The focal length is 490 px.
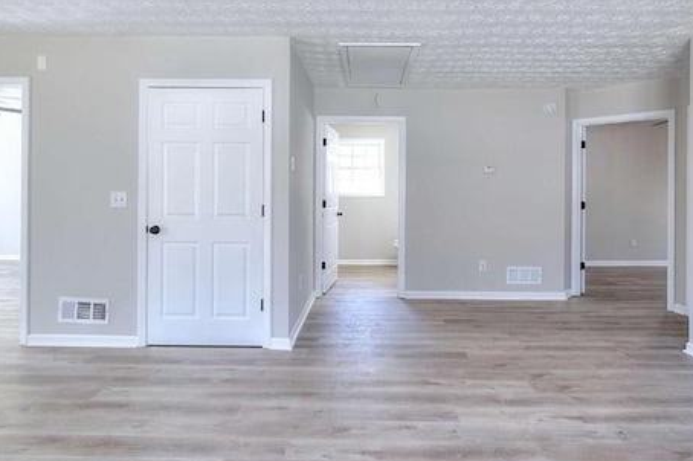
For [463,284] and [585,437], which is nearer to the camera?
[585,437]

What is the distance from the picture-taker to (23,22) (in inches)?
128

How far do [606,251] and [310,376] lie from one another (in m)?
6.25

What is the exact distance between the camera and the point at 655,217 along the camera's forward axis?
7.57 metres

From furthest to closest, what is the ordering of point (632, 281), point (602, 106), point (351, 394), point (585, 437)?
point (632, 281) → point (602, 106) → point (351, 394) → point (585, 437)

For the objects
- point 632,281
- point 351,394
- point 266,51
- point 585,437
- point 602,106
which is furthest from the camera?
point 632,281

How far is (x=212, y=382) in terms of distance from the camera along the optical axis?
304 cm

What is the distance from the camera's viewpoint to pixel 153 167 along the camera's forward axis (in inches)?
142

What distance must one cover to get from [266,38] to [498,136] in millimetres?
2860

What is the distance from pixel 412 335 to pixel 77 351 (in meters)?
2.49

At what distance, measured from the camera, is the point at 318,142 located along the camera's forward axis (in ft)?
17.3

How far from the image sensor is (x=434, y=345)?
3.72 m

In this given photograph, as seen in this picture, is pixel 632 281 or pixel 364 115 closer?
pixel 364 115

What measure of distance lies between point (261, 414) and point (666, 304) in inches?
174

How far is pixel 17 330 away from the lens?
4119 millimetres

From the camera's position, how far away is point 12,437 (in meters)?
2.41

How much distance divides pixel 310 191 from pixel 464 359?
2366 millimetres

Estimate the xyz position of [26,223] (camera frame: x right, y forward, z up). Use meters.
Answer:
(-2.34, 3.65, 0.06)

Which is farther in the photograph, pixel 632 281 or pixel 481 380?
pixel 632 281

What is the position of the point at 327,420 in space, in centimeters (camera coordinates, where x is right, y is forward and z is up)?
(-9, 254, -95)

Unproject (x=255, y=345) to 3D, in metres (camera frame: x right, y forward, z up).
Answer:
(-0.66, 3.67, -0.84)

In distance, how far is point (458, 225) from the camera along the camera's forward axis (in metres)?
5.32

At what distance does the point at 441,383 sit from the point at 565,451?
862 millimetres
